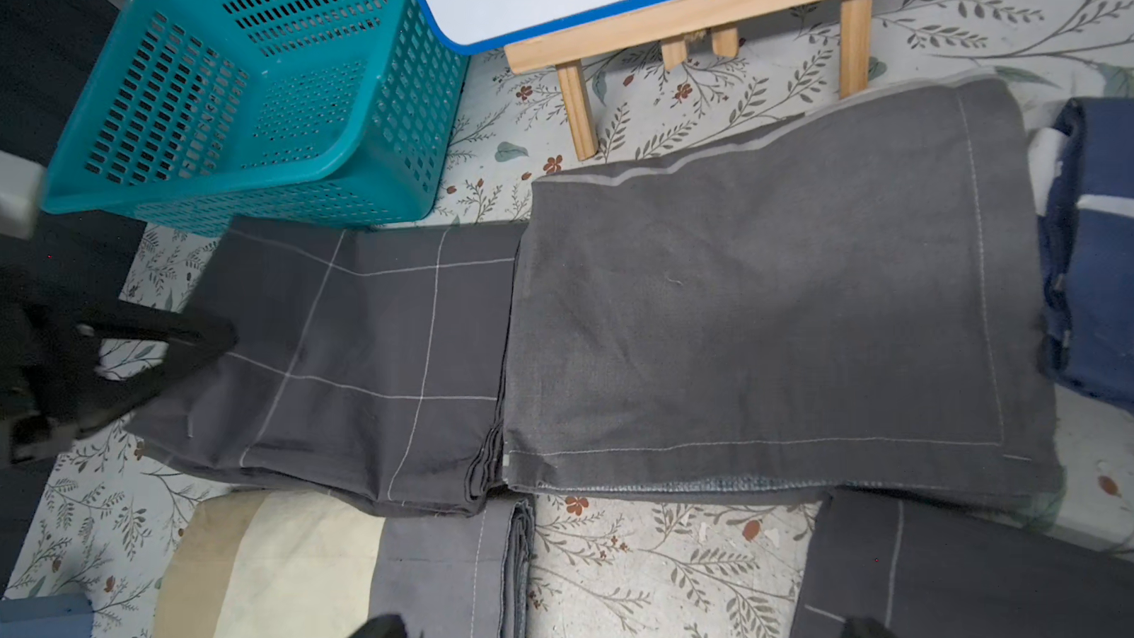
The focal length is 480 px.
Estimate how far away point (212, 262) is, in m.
0.348
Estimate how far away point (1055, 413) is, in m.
0.230
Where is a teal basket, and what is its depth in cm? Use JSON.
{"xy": [272, 93], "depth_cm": 53.2}
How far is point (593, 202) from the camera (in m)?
0.324
